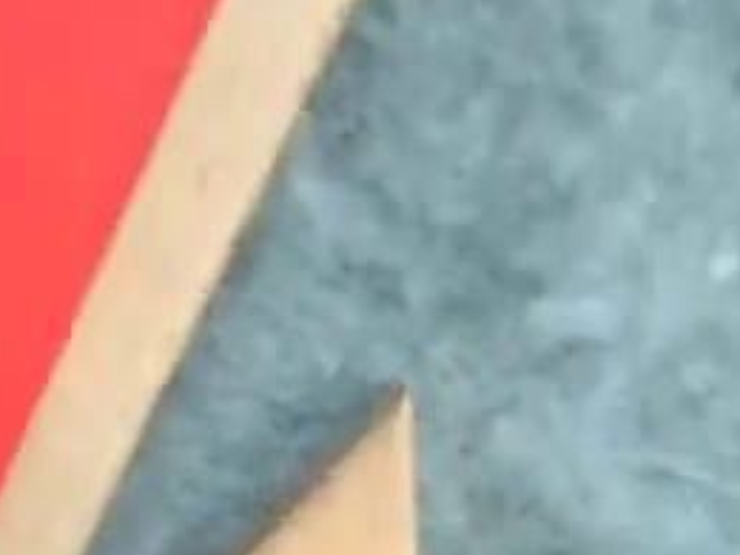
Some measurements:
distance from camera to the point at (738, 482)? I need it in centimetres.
approximately 12.7 cm
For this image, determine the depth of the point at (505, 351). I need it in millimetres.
approximately 122 mm
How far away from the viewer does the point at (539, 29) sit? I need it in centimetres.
approximately 11.4 cm
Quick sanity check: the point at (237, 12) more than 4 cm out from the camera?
yes
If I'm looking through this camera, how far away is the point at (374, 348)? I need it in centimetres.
approximately 12.2 cm
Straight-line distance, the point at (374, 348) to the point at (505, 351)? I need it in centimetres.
approximately 1.2 cm
